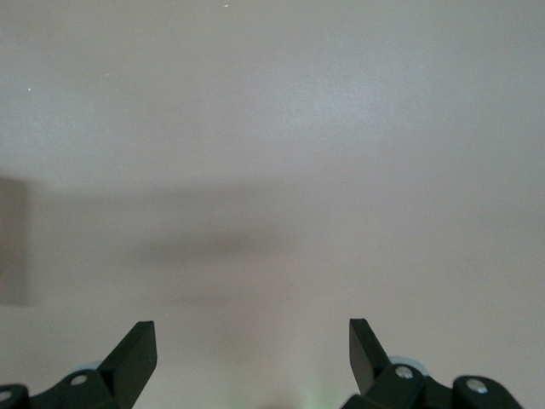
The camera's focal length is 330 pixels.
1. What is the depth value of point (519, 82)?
0.54 metres
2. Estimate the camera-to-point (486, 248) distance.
0.60 metres
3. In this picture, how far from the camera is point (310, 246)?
0.61 metres
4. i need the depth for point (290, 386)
0.67 metres
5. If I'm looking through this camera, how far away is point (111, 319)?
0.65 metres
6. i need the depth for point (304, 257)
0.61 metres
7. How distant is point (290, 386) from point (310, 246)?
0.30 metres
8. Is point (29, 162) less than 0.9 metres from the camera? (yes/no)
yes
